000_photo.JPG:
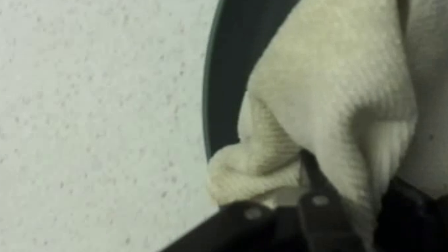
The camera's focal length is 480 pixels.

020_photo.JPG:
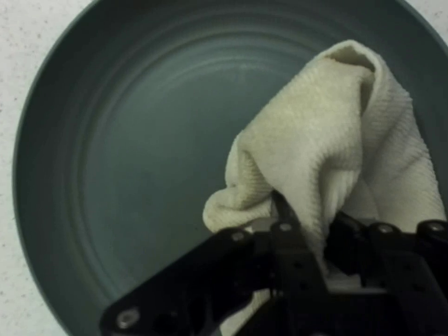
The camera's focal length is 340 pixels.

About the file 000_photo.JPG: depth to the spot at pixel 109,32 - 10 inches
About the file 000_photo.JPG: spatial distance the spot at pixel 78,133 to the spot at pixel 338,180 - 7 inches
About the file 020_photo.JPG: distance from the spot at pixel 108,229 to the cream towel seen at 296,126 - 6 inches
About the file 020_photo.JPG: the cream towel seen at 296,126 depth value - 6 inches
